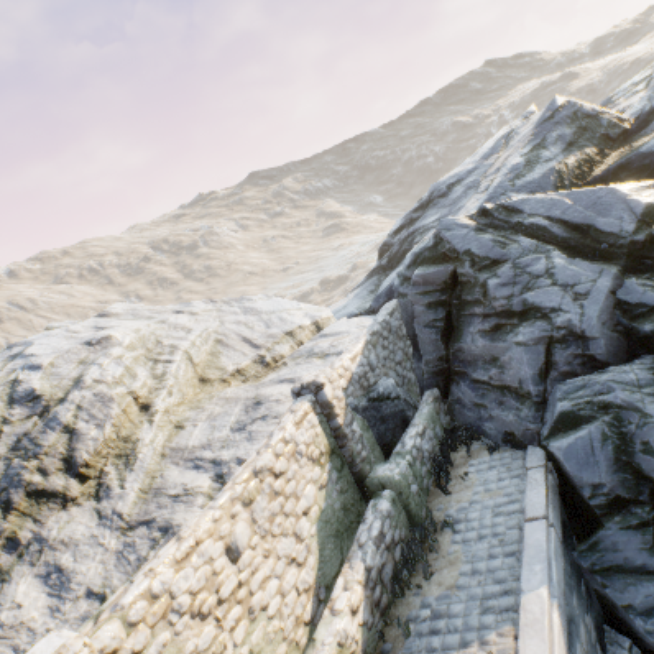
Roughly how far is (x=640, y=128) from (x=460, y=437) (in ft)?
44.9

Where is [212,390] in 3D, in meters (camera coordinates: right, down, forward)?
(-3.21, 1.72, 15.84)

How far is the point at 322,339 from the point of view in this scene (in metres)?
16.7

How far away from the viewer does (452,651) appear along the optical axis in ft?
23.9

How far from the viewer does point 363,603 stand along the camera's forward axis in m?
8.06

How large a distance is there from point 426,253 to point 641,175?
7.67 meters

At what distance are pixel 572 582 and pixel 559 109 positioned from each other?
14.8m

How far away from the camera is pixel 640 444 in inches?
338

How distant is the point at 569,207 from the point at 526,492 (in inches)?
247

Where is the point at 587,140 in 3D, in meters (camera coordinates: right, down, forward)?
(8.90, -6.37, 16.60)

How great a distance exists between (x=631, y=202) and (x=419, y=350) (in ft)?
21.8

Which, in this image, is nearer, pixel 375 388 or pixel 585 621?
pixel 585 621

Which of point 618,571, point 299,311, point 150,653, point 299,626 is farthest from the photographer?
point 299,311

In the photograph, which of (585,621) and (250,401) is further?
(250,401)

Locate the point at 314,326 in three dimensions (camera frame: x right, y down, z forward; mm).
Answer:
(-351, -122, 18517)

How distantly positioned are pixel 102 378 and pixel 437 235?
9.48m

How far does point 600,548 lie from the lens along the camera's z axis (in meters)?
8.83

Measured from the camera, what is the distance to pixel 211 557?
7.10 meters

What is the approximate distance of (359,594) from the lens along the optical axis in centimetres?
804

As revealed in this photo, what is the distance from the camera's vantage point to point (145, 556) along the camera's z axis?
375 inches

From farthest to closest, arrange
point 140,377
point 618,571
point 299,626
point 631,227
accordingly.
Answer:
point 140,377
point 631,227
point 618,571
point 299,626

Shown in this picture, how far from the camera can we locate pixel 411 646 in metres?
7.70

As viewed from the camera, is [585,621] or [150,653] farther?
[585,621]
